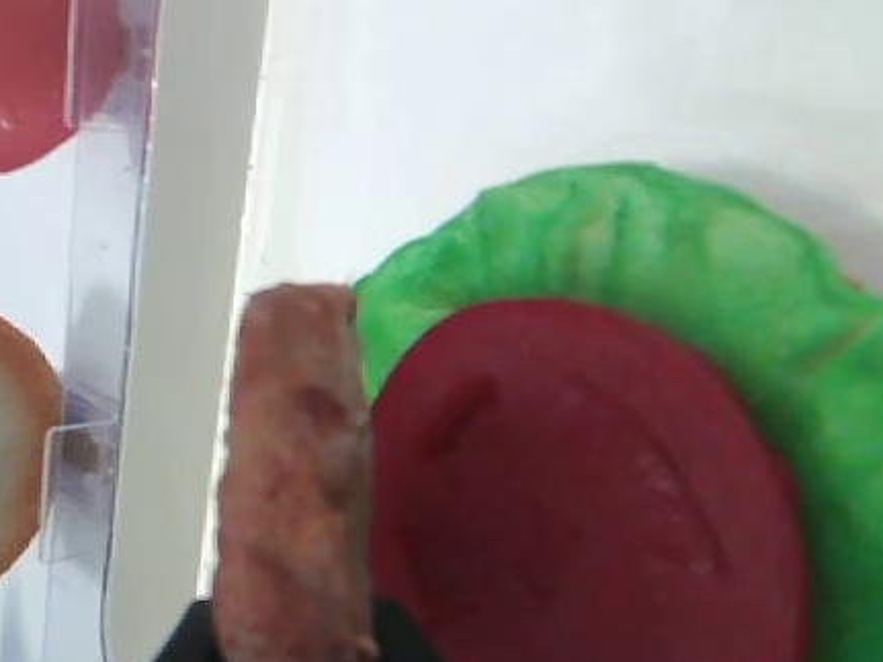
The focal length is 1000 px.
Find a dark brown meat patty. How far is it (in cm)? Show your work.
Location: (291, 515)
Opposite edges: (216, 636), (373, 631)
Size in the image = √((373 − 216)² + (636 − 631)²) = 157 px
True size ≈ 1.6 cm
Depth = focal length × true size / size in the image = 1000 × 1.6 / 157 = 10.2 cm
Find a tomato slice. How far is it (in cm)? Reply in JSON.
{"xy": [578, 556], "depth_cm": 15.2}
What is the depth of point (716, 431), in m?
0.134
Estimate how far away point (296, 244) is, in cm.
23.2
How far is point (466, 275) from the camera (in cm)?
17.0
